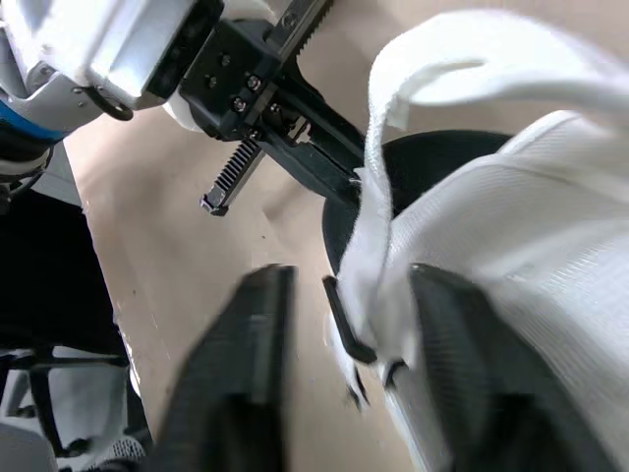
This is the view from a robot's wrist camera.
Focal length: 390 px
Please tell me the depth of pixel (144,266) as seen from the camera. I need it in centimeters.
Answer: Roughly 24.6 cm.
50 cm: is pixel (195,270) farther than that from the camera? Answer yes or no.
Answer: no
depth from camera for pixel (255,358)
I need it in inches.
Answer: Somewhere near 2.5 in.
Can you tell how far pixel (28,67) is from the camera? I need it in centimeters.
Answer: 17.0 cm.
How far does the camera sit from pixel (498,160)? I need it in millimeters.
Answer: Estimated at 97 mm.
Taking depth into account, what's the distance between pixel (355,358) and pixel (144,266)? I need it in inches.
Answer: I'd say 7.4 in.
